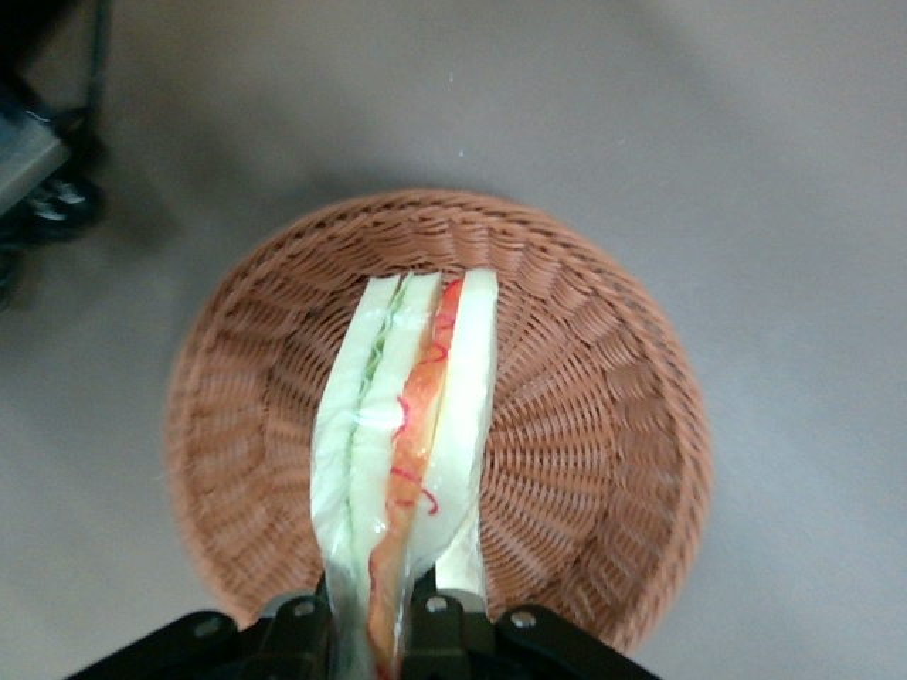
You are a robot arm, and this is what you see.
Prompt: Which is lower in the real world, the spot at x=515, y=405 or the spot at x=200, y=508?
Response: spot at x=515, y=405

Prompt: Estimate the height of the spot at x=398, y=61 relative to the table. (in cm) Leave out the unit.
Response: 0.0

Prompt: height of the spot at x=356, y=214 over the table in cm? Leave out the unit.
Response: 5.4

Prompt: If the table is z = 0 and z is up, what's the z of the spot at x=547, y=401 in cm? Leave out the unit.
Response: 1.9

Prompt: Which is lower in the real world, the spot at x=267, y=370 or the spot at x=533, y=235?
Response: spot at x=267, y=370

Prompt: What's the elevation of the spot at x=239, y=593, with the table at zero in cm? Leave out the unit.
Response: 5.0

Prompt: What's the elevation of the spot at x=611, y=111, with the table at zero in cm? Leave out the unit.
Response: 0.0

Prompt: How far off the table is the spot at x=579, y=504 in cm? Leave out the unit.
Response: 1.6

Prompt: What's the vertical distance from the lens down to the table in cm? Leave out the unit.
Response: 33.2

